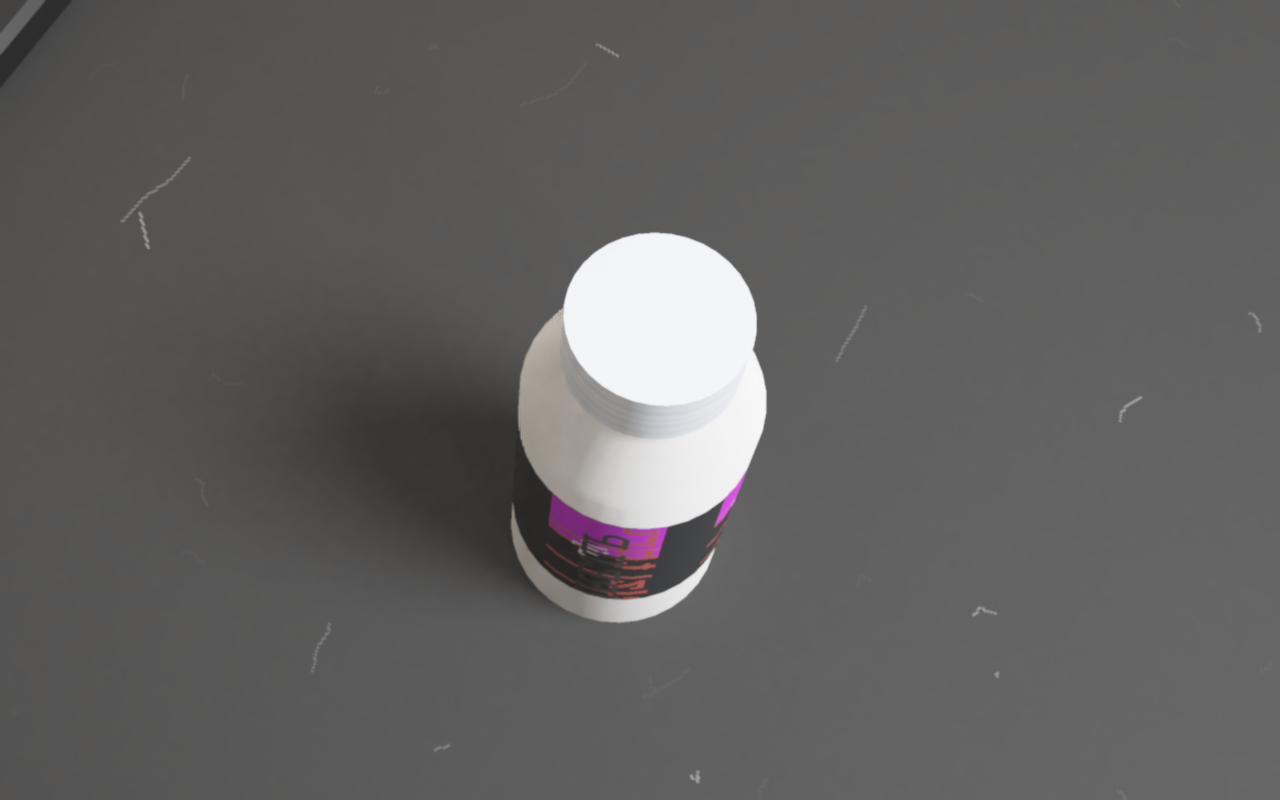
The camera sees the bottle at a depth of 25.6 centimetres.
The true width of the bottle is 4.1 centimetres.
